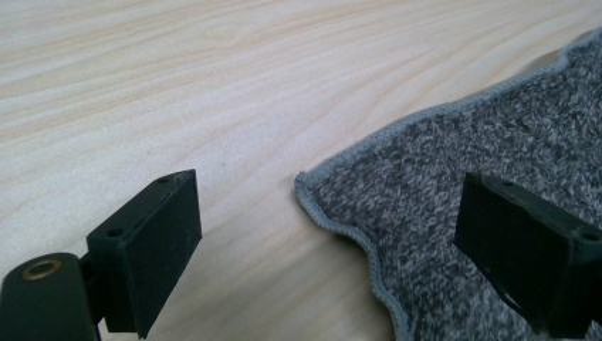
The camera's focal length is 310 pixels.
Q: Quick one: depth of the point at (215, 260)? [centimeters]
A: about 11.4 centimeters
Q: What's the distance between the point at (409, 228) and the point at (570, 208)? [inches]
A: about 3.4 inches
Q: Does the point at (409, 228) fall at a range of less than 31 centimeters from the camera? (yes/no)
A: yes
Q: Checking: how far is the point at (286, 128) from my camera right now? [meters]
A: about 0.141 meters
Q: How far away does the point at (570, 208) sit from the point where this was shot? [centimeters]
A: about 14.7 centimeters
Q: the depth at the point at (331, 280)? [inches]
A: about 4.7 inches
